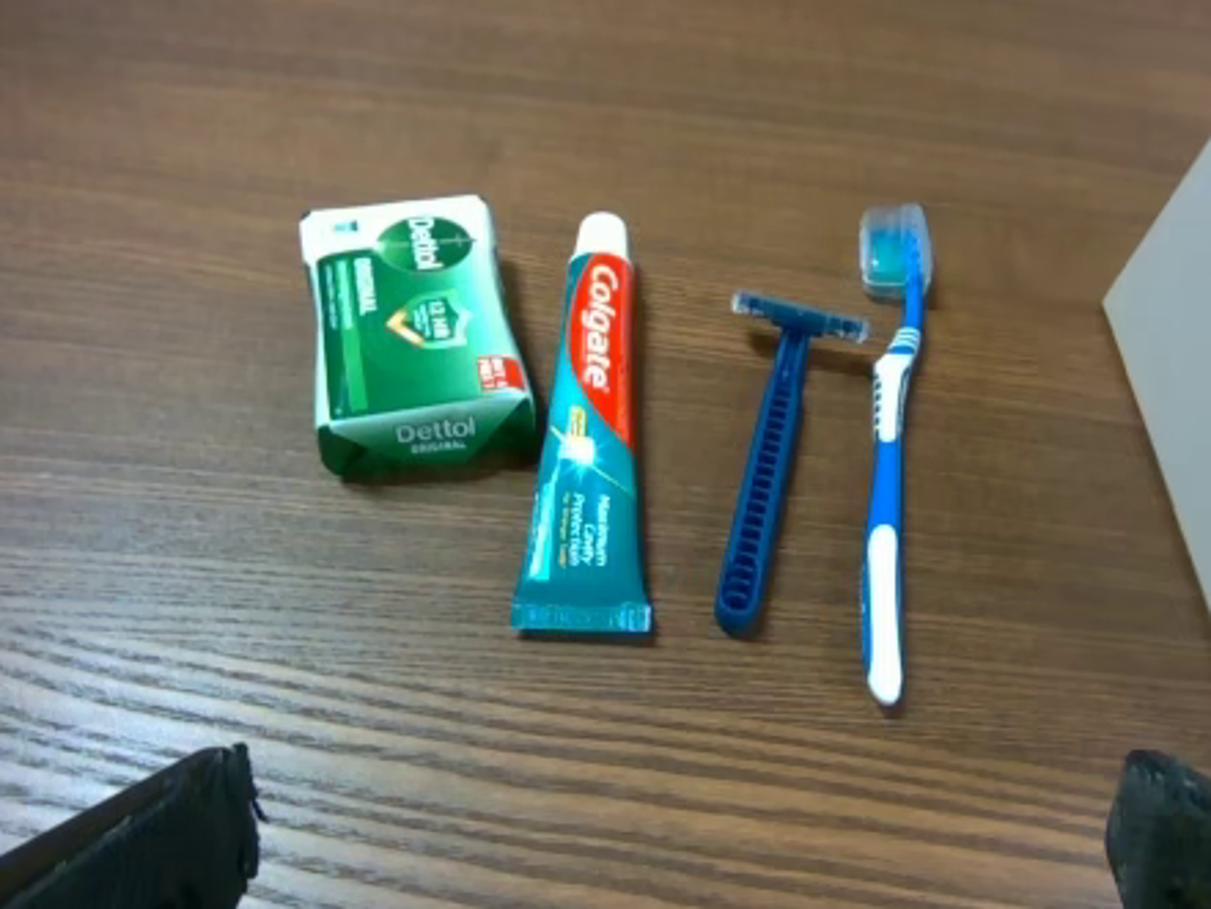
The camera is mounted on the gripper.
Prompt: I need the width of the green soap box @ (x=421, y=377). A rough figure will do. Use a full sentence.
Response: A grasp on the green soap box @ (x=421, y=377) requires a jaw opening of about 5 centimeters.

